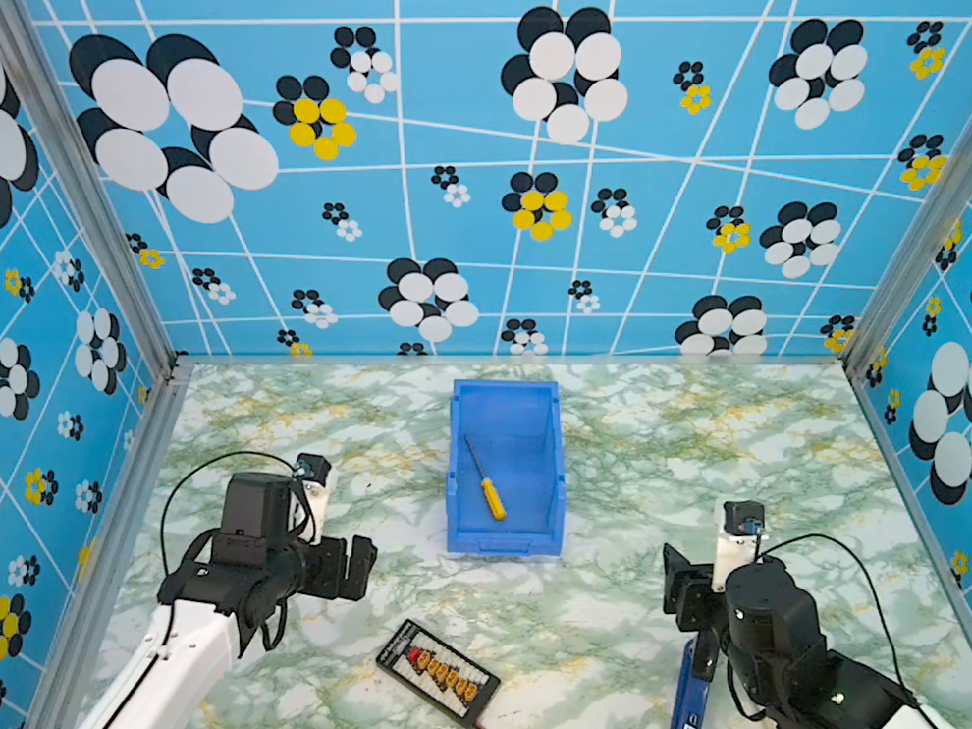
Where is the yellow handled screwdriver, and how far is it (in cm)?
(492, 496), 103.9 cm
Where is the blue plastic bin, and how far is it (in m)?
(509, 497), 1.069 m
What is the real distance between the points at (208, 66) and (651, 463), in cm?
80.5
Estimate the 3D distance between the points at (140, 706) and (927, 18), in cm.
107.6
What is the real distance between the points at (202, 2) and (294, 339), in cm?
53.2
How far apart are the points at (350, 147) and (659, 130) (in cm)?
41.5
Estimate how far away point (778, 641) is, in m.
0.60
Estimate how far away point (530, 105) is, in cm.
93.7
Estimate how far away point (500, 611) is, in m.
0.94
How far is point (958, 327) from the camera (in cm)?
100.2
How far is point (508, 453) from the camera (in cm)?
110.4
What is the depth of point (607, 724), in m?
0.86
